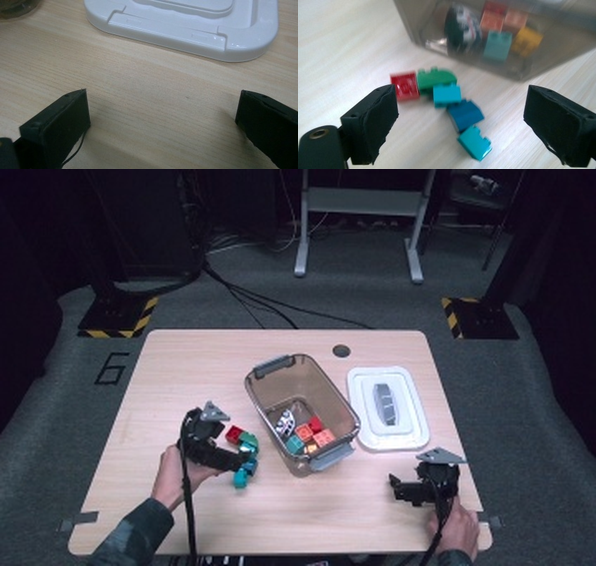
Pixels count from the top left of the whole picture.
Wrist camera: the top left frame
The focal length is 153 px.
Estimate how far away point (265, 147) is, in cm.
6.5
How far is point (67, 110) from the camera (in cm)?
6.3
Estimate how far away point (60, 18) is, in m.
0.140
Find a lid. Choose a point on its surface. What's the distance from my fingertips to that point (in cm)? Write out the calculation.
Where the fingertips would meet: at (160, 93), depth ~ 11.2 cm
Lid: at (183, 24), depth ~ 12.6 cm
Forward = object depth - fingertip depth = 12.6 - 11.2 = 1.4 cm
Right of the fingertips ~ 2.0 cm
Down from the fingertips ~ -5.6 cm
Distance = sqrt(forward**2 + right**2 + down**2) = sqrt(1.4**2 + 2.0**2 + (-5.6)**2) = 6.1 cm
